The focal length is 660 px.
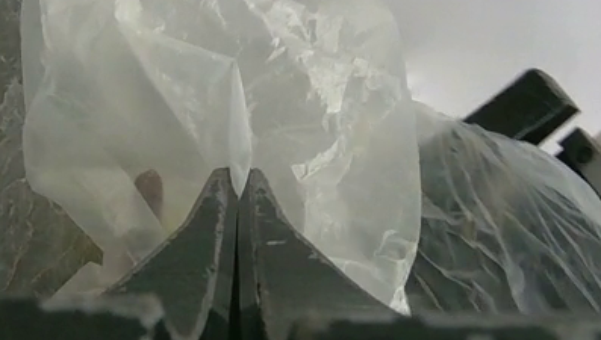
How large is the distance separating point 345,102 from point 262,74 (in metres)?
0.028

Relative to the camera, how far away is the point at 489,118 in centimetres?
23.4

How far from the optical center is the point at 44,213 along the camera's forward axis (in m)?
0.213

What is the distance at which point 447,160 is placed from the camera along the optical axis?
0.747 feet

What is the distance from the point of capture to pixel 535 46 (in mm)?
731

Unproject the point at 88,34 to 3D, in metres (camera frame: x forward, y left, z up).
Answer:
(0.180, 0.061, 0.039)

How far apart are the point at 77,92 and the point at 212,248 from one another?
105mm

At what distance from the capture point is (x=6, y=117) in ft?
0.654

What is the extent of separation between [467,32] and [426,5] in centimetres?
5.6

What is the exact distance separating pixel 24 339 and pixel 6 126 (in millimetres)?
186

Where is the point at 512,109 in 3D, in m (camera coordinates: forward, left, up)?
(0.230, -0.072, 0.021)

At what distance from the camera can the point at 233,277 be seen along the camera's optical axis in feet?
0.300

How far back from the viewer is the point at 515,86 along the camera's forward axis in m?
0.232

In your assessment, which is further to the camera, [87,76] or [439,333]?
[87,76]

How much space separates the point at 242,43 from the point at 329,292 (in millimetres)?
126

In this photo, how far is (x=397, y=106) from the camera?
21.3cm

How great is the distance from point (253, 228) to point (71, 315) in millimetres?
72

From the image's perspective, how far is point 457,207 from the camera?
0.225 meters

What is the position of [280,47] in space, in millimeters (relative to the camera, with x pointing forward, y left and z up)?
(199, 6, 38)
